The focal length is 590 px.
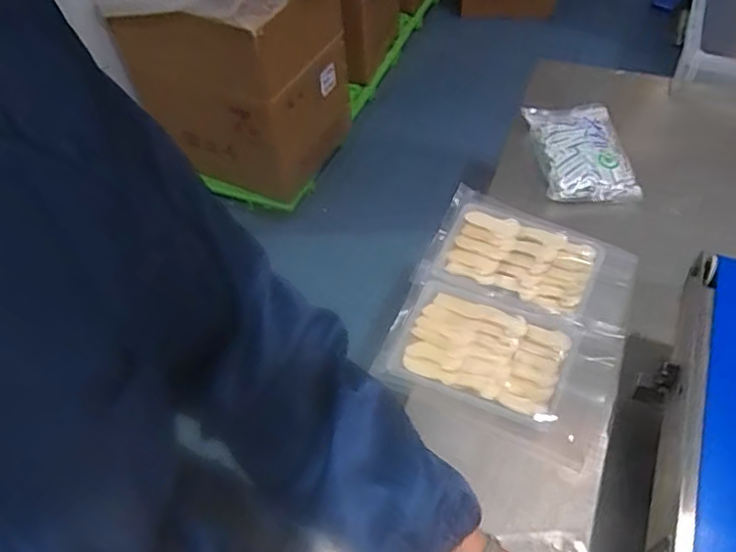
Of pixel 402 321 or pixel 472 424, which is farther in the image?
pixel 402 321

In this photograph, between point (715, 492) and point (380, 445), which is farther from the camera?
point (715, 492)

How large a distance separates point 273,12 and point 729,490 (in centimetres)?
157.9

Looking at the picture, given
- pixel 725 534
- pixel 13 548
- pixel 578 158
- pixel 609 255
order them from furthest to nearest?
pixel 578 158 → pixel 609 255 → pixel 725 534 → pixel 13 548

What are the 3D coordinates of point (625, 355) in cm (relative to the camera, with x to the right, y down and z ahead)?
(32.7, 10.1, 74.9)

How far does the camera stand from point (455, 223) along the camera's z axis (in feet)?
2.884

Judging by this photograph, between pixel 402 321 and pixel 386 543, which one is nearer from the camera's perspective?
pixel 386 543

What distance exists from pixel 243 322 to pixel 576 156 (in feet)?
2.410

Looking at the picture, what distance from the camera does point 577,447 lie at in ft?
2.193

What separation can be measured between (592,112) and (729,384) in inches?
20.93

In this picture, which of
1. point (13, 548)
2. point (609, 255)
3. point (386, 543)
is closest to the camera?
point (13, 548)

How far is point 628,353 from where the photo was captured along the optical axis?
749 millimetres

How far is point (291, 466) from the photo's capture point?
390 millimetres

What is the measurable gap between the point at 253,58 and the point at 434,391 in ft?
4.477

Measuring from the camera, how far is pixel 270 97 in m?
1.797

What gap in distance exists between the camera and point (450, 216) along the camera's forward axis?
34.84 inches

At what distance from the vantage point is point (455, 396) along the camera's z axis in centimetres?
71.0

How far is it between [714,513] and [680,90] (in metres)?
0.838

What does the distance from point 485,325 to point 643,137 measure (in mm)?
780

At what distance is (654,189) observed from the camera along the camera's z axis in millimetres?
935

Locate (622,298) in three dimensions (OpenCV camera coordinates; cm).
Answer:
(33.6, 2.9, 77.8)

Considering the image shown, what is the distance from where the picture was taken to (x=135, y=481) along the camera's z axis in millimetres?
293

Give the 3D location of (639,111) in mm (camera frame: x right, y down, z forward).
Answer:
(574, -349, 1248)
